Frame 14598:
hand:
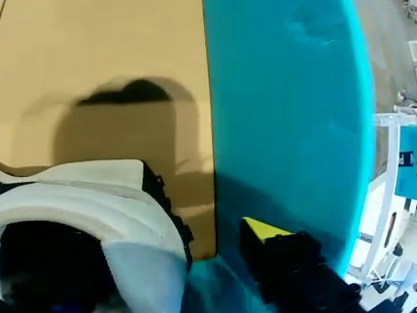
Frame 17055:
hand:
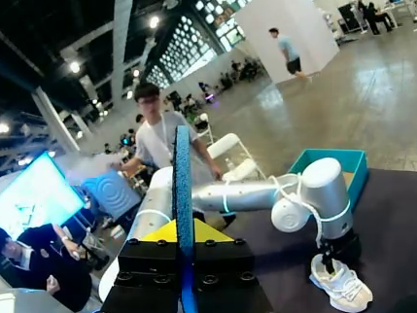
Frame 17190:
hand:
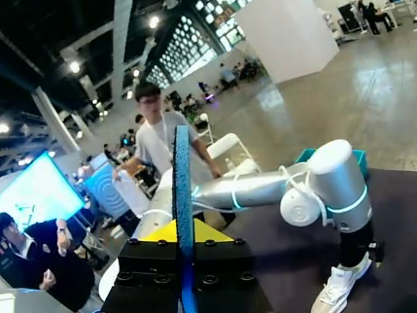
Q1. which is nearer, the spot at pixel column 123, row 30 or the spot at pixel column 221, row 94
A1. The spot at pixel column 123, row 30.

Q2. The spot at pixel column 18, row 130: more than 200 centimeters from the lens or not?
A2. Yes.

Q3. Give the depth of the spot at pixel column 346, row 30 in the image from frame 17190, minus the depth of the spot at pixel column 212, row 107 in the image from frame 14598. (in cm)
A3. 507.2 centimeters.

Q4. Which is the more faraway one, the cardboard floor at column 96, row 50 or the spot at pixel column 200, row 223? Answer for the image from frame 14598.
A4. The spot at pixel column 200, row 223.

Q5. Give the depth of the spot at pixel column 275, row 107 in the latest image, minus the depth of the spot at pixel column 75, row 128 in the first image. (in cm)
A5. 449.2 centimeters.

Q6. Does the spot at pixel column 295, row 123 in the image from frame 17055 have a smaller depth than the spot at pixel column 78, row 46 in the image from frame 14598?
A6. No.

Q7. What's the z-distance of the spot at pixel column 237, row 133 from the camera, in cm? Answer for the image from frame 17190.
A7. 463.3 centimeters.

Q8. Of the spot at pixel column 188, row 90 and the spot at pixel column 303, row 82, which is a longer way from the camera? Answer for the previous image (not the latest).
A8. The spot at pixel column 188, row 90.

